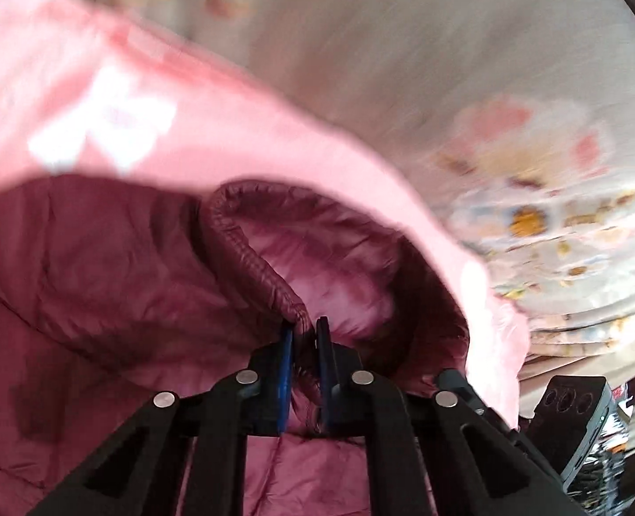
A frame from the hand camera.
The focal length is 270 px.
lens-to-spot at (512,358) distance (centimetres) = 61.1
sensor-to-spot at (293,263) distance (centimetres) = 16.9
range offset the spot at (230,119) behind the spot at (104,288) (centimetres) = 8.7
